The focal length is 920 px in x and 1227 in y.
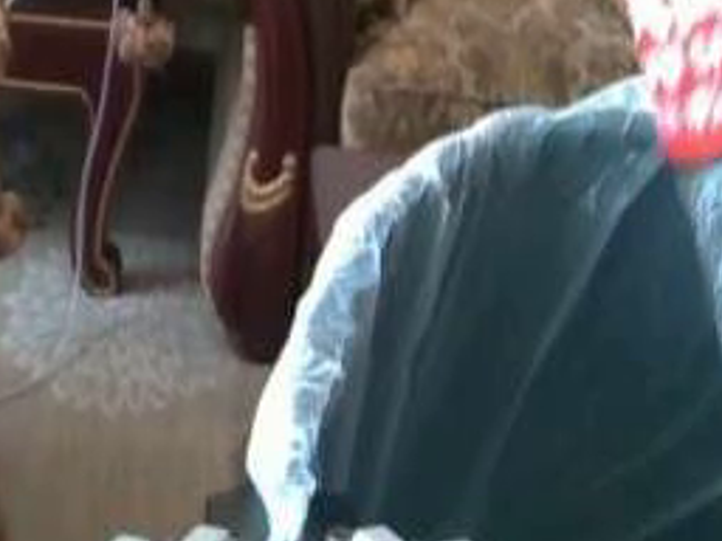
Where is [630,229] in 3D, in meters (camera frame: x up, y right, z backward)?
(0.009, 0.073, -0.268)

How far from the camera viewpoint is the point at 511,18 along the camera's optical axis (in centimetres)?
158.4

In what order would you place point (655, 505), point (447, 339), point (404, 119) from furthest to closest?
point (404, 119)
point (655, 505)
point (447, 339)

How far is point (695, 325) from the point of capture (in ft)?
0.90

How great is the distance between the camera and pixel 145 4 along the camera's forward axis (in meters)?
1.42

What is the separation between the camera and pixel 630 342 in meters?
0.27

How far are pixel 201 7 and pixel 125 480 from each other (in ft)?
1.86

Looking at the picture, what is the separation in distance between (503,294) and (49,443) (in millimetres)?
1284

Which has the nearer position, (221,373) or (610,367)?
(610,367)

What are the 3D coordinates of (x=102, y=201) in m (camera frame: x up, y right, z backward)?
(0.095, -0.463, -1.581)

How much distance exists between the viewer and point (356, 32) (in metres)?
1.51

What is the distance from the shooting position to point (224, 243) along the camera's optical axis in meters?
1.58

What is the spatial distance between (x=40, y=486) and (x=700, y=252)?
1249 millimetres

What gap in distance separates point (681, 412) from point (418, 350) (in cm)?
8.3

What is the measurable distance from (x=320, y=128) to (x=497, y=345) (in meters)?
1.25

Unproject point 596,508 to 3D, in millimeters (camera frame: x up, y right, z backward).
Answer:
(-50, 65, -277)

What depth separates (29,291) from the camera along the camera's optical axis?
166.0cm

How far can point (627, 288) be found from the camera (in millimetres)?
271

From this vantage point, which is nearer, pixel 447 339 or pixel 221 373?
pixel 447 339

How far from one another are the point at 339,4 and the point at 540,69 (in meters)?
0.33

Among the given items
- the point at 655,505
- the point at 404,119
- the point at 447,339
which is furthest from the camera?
the point at 404,119

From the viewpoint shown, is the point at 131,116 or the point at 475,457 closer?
the point at 475,457

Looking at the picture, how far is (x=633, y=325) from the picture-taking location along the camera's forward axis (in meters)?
0.27
